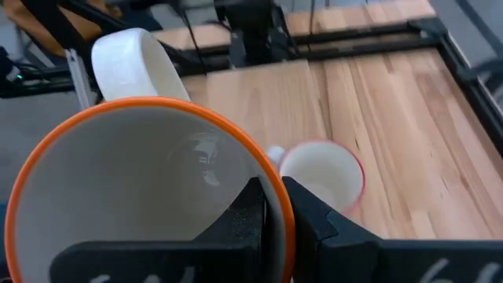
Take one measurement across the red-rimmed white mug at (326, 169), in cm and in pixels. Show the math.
True size ≈ 8.2 cm
Edge pixels: (291, 147), (362, 192)
Apparent size = √((362 - 291)² + (192 - 147)²) = 84 px
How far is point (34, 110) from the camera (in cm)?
174.6
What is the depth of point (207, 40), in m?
0.623
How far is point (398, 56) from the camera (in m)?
0.517
